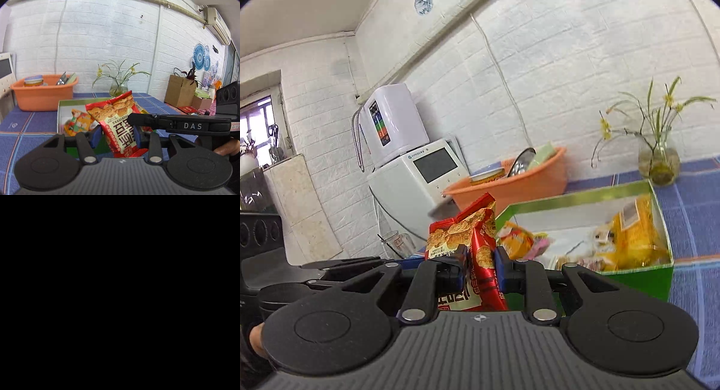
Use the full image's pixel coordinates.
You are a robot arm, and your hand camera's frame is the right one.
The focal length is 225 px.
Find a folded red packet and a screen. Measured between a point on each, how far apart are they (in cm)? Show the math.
Folded red packet: pixel (483, 249), depth ~ 13.7 cm
Screen: pixel (426, 174), depth ~ 75.0 cm
Offset in the image plane ~ 21.5 cm
Depth offset = 75.0 - 13.7 = 61.3 cm
Total distance = sqrt(offset in the image plane**2 + depth offset**2) = sqrt(21.5**2 + 61.3**2) = 65.0 cm
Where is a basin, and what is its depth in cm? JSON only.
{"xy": [510, 186], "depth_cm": 46.8}
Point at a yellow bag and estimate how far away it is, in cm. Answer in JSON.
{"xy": [636, 237], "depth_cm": 17.5}
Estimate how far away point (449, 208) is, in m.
0.813
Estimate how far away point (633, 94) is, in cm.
43.2
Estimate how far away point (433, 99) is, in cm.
84.5
